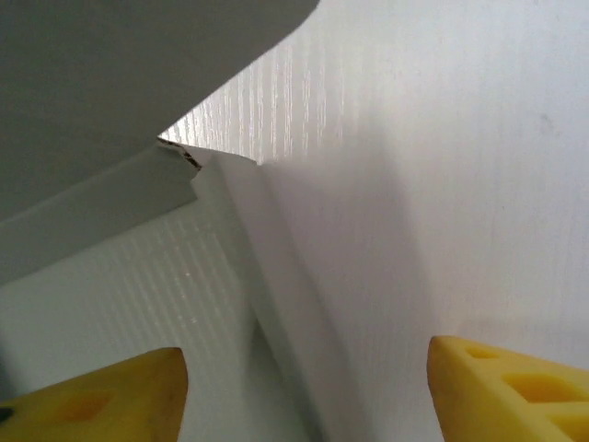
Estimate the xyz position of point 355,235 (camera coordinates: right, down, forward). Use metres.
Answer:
(0.017, 0.004, 0.102)

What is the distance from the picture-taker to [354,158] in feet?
0.325

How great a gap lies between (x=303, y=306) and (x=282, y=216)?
0.087ft

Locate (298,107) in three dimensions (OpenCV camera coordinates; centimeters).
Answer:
(0.1, -3.1, 10.0)

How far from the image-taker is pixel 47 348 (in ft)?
0.412

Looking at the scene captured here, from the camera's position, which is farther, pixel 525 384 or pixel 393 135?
pixel 393 135

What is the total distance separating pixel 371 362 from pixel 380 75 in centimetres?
8.1

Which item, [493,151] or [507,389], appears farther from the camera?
[493,151]

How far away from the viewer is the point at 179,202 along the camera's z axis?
10.9cm

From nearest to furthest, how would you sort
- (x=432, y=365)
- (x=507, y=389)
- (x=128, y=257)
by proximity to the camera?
(x=507, y=389) < (x=432, y=365) < (x=128, y=257)

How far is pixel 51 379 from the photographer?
0.130m

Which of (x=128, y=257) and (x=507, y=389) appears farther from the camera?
(x=128, y=257)

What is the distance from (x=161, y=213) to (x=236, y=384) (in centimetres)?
5.9

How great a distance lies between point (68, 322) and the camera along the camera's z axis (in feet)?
0.400

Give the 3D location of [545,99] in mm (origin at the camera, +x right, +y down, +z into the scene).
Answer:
(61, -30, 88)

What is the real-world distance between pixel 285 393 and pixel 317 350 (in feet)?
0.065

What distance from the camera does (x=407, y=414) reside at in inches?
4.19

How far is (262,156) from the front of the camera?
0.104m

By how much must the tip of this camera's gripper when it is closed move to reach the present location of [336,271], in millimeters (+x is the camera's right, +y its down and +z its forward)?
(11, -21, 11)

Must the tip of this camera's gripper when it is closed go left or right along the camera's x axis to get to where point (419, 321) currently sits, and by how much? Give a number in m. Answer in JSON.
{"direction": "right", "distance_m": 0.034}

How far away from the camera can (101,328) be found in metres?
0.119

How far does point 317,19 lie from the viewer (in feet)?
0.314

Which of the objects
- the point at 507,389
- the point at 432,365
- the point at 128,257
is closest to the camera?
the point at 507,389

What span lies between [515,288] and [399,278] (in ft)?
0.099

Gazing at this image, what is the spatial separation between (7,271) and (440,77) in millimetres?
153

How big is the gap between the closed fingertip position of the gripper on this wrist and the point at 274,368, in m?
0.021

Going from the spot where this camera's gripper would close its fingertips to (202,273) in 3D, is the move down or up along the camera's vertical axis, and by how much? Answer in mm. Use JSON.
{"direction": "up", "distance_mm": 19}
